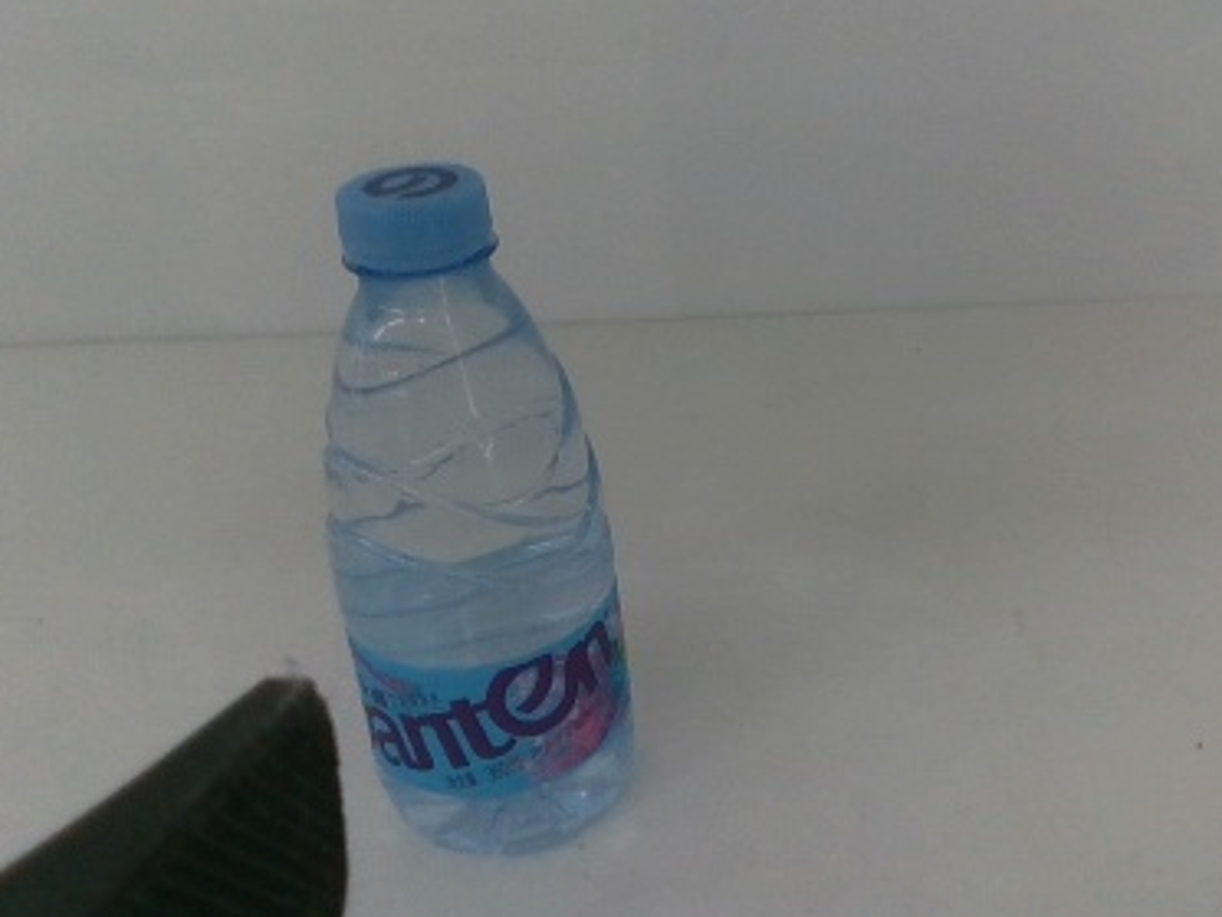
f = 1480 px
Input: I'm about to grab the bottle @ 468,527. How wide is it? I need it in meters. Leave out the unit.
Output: 0.06
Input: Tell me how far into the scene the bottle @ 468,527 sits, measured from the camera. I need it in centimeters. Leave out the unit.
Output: 32
